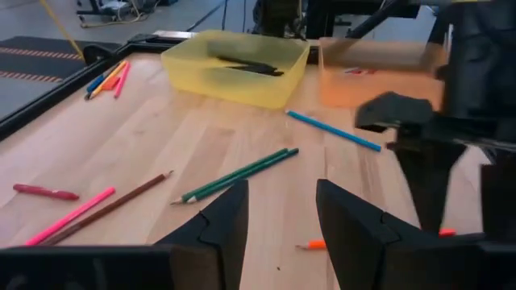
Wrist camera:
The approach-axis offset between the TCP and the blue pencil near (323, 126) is 31.1 cm.
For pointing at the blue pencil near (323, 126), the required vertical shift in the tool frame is down.
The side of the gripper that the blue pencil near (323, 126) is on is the right.
